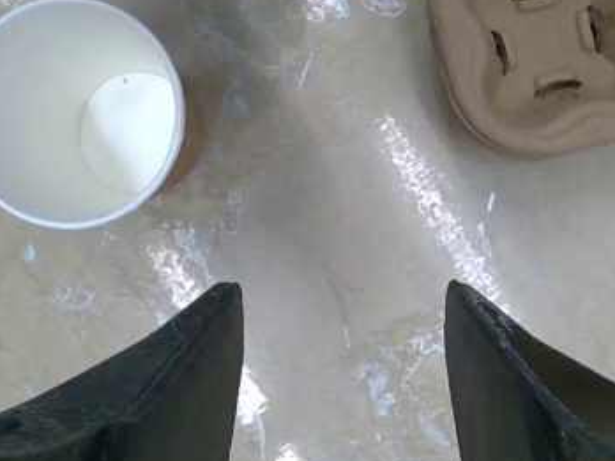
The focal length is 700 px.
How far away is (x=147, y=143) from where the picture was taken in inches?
13.86

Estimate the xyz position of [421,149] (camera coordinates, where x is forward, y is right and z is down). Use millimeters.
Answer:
(347, 58, -41)

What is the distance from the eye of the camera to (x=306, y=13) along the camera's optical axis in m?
0.348

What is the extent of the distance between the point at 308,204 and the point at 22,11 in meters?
0.155

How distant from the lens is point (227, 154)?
35.4cm

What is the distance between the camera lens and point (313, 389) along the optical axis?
1.169 feet

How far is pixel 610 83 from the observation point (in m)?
0.312

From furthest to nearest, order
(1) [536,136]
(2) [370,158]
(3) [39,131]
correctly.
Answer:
1. (2) [370,158]
2. (3) [39,131]
3. (1) [536,136]

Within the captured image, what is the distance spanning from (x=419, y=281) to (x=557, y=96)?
0.367 feet

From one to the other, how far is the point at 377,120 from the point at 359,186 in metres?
0.034

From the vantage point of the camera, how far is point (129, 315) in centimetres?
36.2

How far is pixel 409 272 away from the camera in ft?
1.148

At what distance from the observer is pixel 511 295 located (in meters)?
0.346

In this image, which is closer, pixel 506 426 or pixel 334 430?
pixel 506 426

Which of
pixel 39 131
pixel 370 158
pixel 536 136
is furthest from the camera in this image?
pixel 370 158

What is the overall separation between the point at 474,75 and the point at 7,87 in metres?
0.193

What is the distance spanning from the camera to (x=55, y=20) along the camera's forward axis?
27.7cm

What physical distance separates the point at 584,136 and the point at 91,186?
230 millimetres

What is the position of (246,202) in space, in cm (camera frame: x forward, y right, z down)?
(35.5, -3.0, -1.4)

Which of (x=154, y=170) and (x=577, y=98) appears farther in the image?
(x=154, y=170)

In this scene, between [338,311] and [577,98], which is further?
[338,311]

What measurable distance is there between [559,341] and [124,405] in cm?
30.3

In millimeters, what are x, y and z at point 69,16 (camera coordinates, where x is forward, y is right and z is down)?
(277, -93, -84)
